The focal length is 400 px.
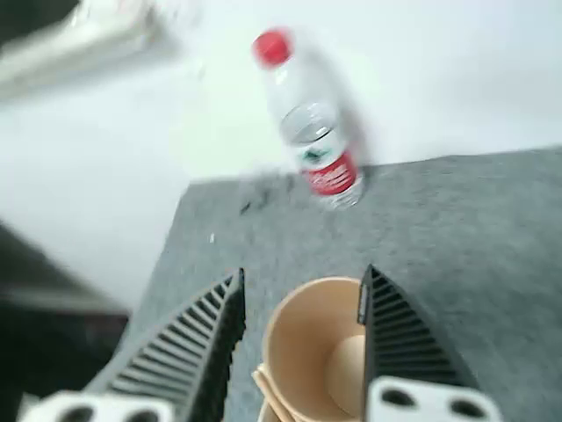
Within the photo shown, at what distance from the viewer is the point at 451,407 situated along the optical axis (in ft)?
0.240

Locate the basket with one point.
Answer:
(303, 330)

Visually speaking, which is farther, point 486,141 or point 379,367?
point 486,141

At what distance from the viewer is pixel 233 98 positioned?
0.502 m

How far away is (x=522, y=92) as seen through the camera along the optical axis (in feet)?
1.250

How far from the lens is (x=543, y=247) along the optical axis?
1.243 ft

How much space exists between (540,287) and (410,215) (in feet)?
0.445

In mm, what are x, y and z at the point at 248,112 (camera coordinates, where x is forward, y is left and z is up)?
(517, 29, 122)

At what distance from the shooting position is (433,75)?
39.5 cm

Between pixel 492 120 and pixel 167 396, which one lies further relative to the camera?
pixel 492 120

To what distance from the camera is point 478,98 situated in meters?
0.399

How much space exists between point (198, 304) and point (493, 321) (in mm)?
345

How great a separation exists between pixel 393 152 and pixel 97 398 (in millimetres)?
458

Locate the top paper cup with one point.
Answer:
(320, 352)

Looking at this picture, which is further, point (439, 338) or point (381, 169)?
point (381, 169)

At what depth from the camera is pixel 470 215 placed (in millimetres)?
418

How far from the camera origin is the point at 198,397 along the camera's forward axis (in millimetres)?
79

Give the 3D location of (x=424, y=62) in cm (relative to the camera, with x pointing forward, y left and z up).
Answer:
(38.7, -14.8, 13.9)

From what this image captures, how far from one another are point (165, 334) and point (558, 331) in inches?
14.53
